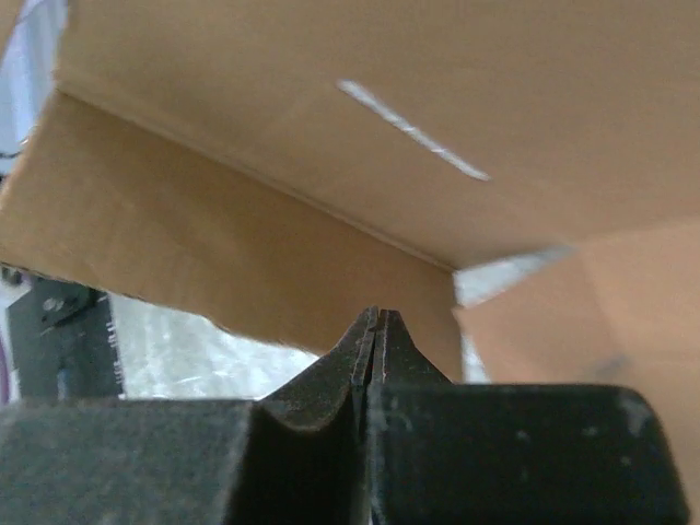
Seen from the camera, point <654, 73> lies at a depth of 10.2 cm.
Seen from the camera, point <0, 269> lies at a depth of 51.3 cm.
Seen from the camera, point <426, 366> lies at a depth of 9.2 cm.
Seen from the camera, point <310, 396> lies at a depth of 8.0 cm.
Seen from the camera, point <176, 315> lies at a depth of 39.7 cm.
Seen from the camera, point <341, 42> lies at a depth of 11.2 cm.
